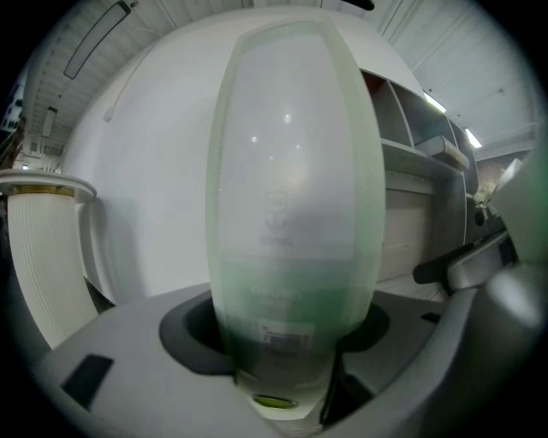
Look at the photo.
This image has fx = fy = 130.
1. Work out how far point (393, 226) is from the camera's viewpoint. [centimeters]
30.4
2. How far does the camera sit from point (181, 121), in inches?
12.6
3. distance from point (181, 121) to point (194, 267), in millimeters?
483
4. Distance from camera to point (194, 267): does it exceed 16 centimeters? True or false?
True
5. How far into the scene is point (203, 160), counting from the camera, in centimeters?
32.3
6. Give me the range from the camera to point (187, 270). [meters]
0.340
